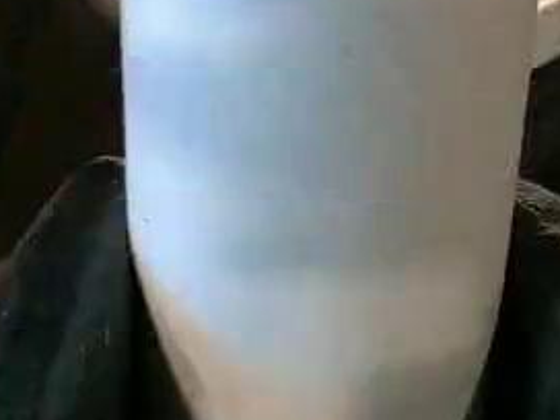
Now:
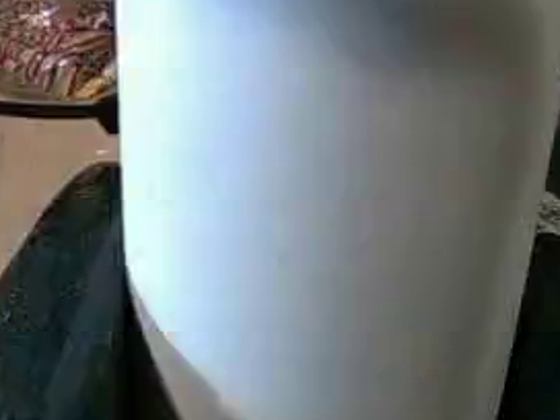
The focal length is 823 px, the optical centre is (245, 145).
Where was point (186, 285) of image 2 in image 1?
moved
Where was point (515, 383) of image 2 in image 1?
on the gripper
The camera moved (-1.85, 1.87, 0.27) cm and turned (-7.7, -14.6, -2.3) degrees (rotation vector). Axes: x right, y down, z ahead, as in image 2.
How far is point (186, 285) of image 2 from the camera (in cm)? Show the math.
Match in image 1: it moved, so can't triangulate
Depth by eye ≈ 7.2 cm
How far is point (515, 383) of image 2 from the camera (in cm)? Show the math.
Match in image 1: it moves with the camera, so can't triangulate
Depth by eye ≈ 8.4 cm
